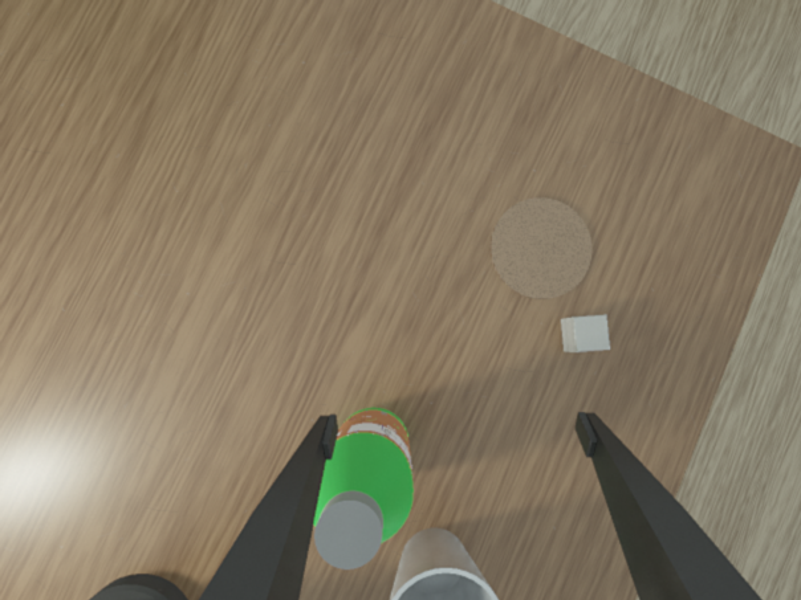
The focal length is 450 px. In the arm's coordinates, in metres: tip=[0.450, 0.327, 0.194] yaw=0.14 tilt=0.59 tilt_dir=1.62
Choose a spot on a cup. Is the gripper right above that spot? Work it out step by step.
Cup: at (440, 592)
Where the gripper would land: (423, 376)
Offset right in the picture ≈ 0.013 m
Offset up in the picture ≈ -0.181 m
Picture right, in the arm's axes = (cos(yaw), sin(yaw)) = (cos(0.14), sin(0.14)) = (0.990, 0.140)
Picture up, in the arm's axes = (-sin(yaw), cos(yaw)) = (-0.140, 0.990)
Move = offset right * picture right + offset up * picture up = 0.013 * (0.990, 0.140) + (-0.181) * (-0.140, 0.990) = (0.038, -0.177) m
New position = tip + move = (0.450, 0.327) + (0.038, -0.177) = (0.488, 0.150) m
Distance to move = sqrt(0.038^2 + (-0.177)^2) = 0.181 m
Lined up (within 0.02 m)? 0.181 >= 0.02, so no
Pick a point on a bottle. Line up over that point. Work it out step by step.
Bottle: at (364, 480)
Where the gripper would land: (423, 376)
Offset right in the picture ≈ -0.039 m
Offset up in the picture ≈ -0.041 m
Picture right, in the arm's axes = (cos(yaw), sin(yaw)) = (cos(0.14), sin(0.14)) = (0.990, 0.140)
Picture up, in the arm's axes = (-sin(yaw), cos(yaw)) = (-0.140, 0.990)
Move = offset right * picture right + offset up * picture up = -0.039 * (0.990, 0.140) + (-0.041) * (-0.140, 0.990) = (-0.033, -0.046) m
New position = tip + move = (0.450, 0.327) + (-0.033, -0.046) = (0.417, 0.281) m
Distance to move = sqrt((-0.033)^2 + (-0.046)^2) = 0.057 m
Lined up already (within 0.02 m)? 0.057 >= 0.02, so no
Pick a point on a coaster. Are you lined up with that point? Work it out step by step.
Coaster: at (541, 248)
Where the gripper would land: (423, 376)
Offset right in the picture ≈ 0.106 m
Offset up in the picture ≈ 0.111 m
Picture right, in the arm's axes = (cos(yaw), sin(yaw)) = (cos(0.14), sin(0.14)) = (0.990, 0.140)
Picture up, in the arm's axes = (-sin(yaw), cos(yaw)) = (-0.140, 0.990)
Move = offset right * picture right + offset up * picture up = 0.106 * (0.990, 0.140) + 0.111 * (-0.140, 0.990) = (0.089, 0.125) m
New position = tip + move = (0.450, 0.327) + (0.089, 0.125) = (0.539, 0.452) m
Distance to move = sqrt(0.089^2 + 0.125^2) = 0.153 m
Lined up (within 0.02 m)? 0.153 >= 0.02, so no
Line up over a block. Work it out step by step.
Block: at (585, 334)
Where the gripper would land: (423, 376)
Offset right in the picture ≈ 0.132 m
Offset up in the picture ≈ 0.034 m
Picture right, in the arm's axes = (cos(yaw), sin(yaw)) = (cos(0.14), sin(0.14)) = (0.990, 0.140)
Picture up, in the arm's axes = (-sin(yaw), cos(yaw)) = (-0.140, 0.990)
Move = offset right * picture right + offset up * picture up = 0.132 * (0.990, 0.140) + 0.034 * (-0.140, 0.990) = (0.126, 0.052) m
New position = tip + move = (0.450, 0.327) + (0.126, 0.052) = (0.576, 0.379) m
Distance to move = sqrt(0.126^2 + 0.052^2) = 0.136 m
Lined up already (within 0.02 m)? 0.136 >= 0.02, so no
